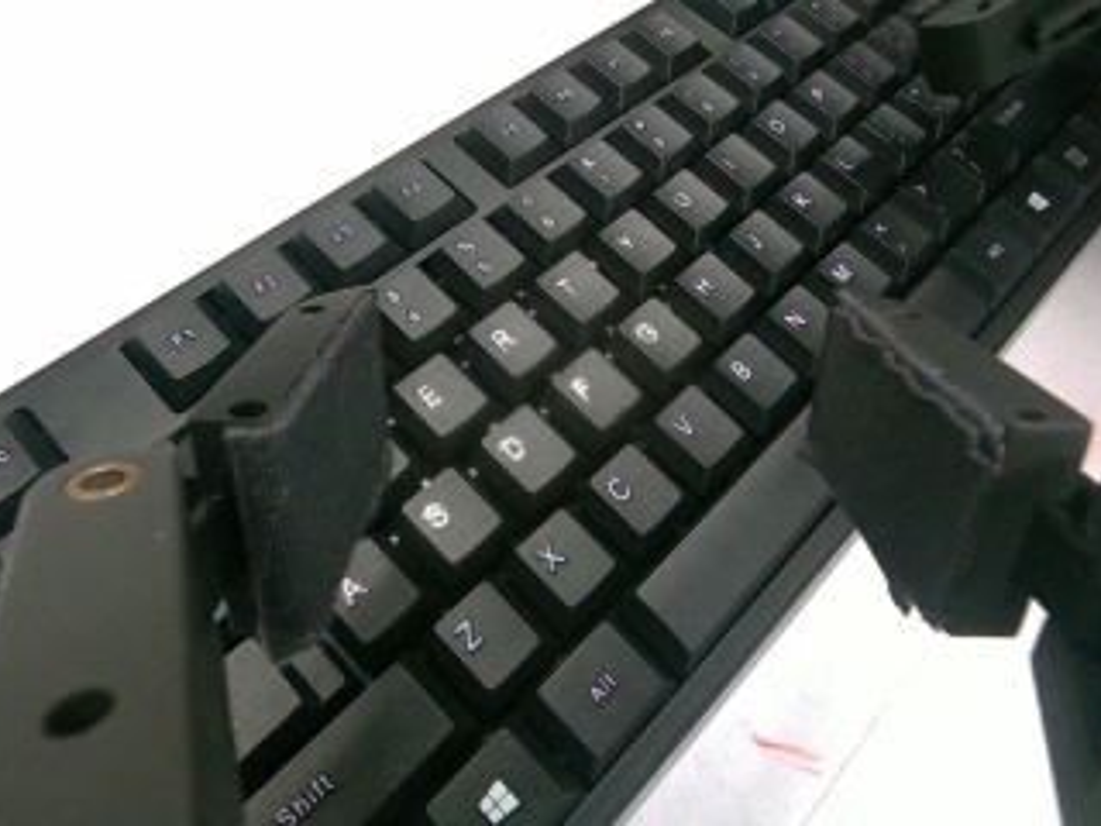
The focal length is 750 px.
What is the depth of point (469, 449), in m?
0.142
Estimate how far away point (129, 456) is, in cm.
7.8
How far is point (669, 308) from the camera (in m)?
0.162
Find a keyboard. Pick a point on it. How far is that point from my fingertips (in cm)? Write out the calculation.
Where the fingertips would meet: pixel (583, 380), depth ≈ 10.8 cm
Keyboard: pixel (614, 239), depth ≈ 16.2 cm
Forward = object depth − fingertip depth = 16.2 − 10.8 = 5.4 cm
Right of the fingertips ≈ 0.9 cm
Down from the fingertips ≈ -3.3 cm
Distance = √(forward² + right² + down²) = √(5.4² + 0.9² + (-3.3)²) = 6.4 cm
